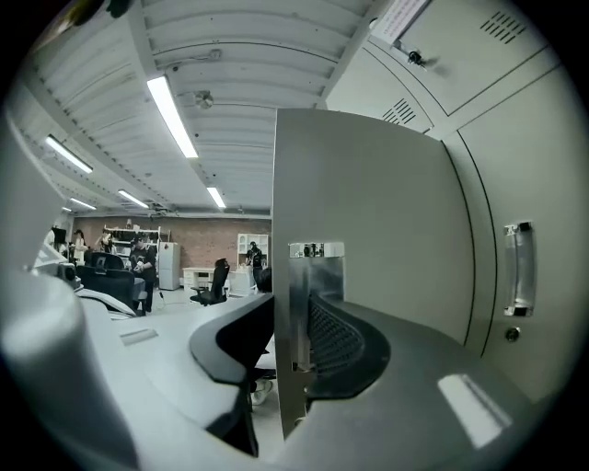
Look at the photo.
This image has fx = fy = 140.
Relative to the camera, is pixel 211,213 nearer than the locker door at 377,202? Return a boolean. It may not be in the frame, in which case answer None.
false
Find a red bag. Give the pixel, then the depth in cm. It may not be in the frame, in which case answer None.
None
need distance pixel 373,116 to pixel 358,140
27 centimetres
